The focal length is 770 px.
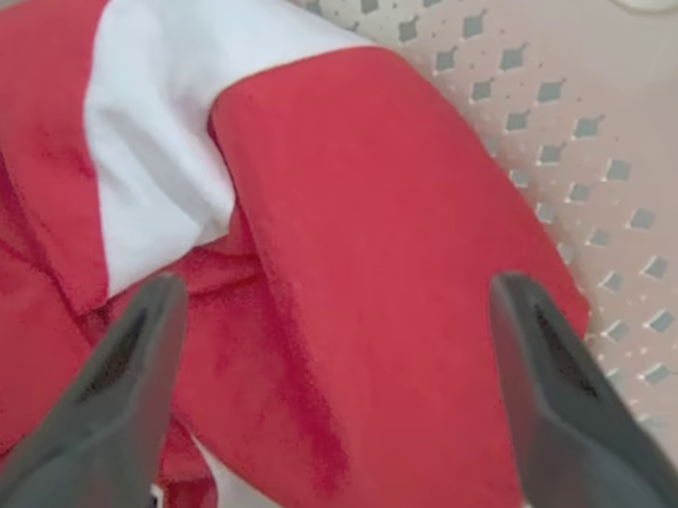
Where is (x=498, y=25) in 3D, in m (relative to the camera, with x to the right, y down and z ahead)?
(0.033, -0.047, 0.162)

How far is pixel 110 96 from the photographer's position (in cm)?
16.0

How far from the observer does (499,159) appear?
181mm

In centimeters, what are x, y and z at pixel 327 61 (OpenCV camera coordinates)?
(-0.2, -4.2, 16.8)

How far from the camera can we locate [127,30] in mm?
162

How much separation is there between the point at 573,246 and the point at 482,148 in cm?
3.1

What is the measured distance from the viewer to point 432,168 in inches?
6.81

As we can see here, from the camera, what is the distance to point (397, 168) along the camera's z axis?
0.170 meters

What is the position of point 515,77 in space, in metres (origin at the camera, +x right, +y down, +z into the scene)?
(0.038, -0.038, 0.167)

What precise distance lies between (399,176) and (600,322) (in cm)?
5.8

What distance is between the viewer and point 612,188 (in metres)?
0.167

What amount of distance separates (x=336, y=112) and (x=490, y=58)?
35 millimetres

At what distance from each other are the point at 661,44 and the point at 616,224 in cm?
4.0

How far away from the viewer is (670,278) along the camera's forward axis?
0.161m

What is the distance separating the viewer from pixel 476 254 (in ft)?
0.569

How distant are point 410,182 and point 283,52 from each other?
1.55 inches

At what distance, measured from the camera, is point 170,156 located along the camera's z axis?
0.161 meters
